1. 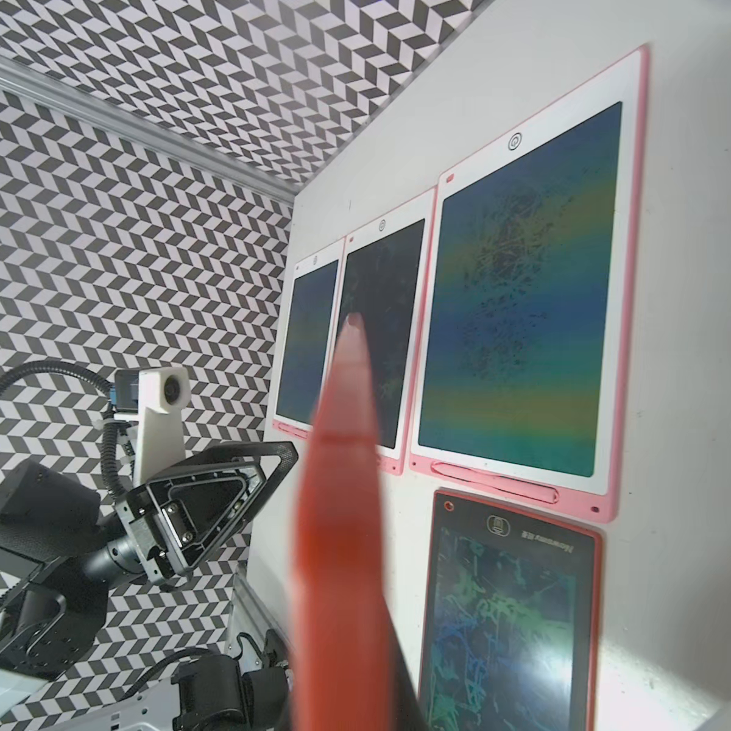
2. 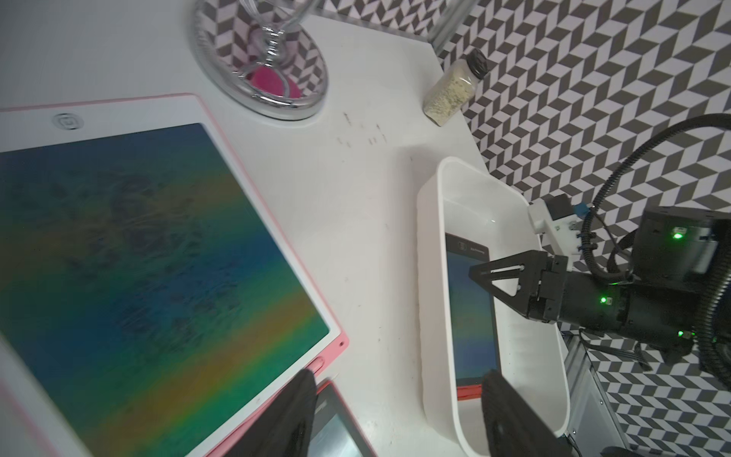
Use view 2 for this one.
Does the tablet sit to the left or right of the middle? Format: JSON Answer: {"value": "left"}
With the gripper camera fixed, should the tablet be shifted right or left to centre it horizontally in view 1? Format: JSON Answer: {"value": "left"}
